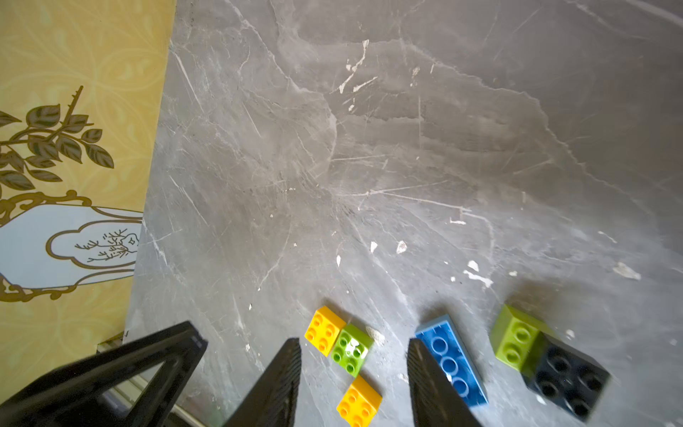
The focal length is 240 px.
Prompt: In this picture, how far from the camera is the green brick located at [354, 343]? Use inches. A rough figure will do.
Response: Approximately 9in

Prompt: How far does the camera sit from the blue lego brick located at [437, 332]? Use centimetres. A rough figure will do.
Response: Approximately 21cm

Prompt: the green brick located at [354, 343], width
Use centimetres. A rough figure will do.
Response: Approximately 3cm

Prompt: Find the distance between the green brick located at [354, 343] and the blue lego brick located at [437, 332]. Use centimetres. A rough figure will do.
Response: Approximately 8cm

